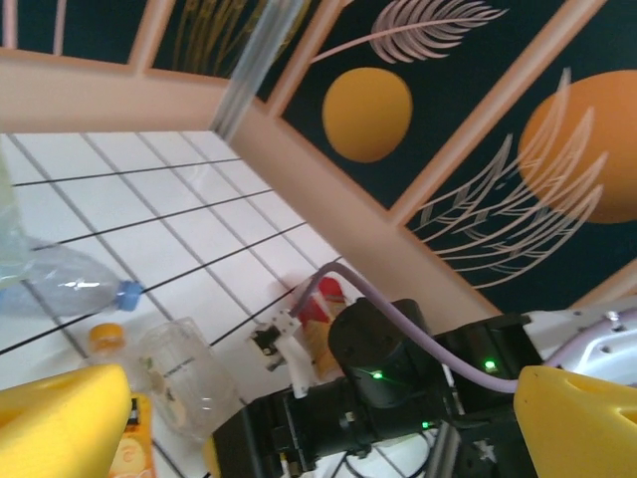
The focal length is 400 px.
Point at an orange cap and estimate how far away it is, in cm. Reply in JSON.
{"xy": [105, 336], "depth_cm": 35.9}
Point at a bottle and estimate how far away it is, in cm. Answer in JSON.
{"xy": [70, 281], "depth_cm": 40.1}
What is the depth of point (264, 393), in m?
0.46
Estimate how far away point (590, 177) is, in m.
0.62
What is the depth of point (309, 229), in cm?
78.8
